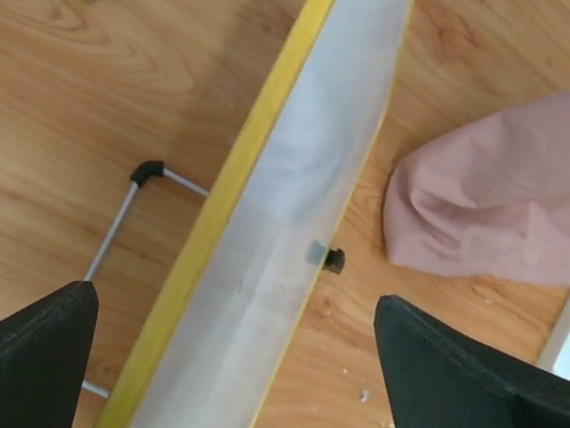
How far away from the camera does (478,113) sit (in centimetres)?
51.4

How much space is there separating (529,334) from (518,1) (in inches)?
13.00

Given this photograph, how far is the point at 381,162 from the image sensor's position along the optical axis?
17.99 inches

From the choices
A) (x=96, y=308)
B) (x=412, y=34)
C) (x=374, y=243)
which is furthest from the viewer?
(x=412, y=34)

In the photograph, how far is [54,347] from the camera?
11.0 centimetres

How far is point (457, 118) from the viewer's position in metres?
0.502

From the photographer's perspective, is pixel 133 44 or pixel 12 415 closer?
pixel 12 415

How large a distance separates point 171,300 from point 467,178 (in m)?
0.351

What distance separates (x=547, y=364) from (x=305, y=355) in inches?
10.37

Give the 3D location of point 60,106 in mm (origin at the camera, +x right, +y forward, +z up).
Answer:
(-149, 336, 71)

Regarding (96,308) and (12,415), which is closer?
(12,415)

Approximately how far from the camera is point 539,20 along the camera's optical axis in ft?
1.848

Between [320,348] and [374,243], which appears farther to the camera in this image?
[374,243]

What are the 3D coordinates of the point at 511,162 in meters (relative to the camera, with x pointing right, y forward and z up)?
(0.158, 0.386, 0.036)

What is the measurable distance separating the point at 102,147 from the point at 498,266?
37.1cm

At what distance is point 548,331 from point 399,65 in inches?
12.03

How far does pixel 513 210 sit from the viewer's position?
49.8cm

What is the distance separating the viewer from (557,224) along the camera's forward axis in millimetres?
534

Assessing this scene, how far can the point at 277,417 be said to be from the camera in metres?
0.400

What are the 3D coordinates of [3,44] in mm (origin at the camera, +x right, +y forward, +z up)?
(-180, 322, 109)

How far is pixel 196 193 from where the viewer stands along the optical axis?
37.8 cm

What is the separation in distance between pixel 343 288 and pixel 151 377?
0.337m

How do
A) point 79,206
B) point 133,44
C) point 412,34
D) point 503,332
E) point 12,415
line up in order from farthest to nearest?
point 503,332
point 412,34
point 133,44
point 79,206
point 12,415
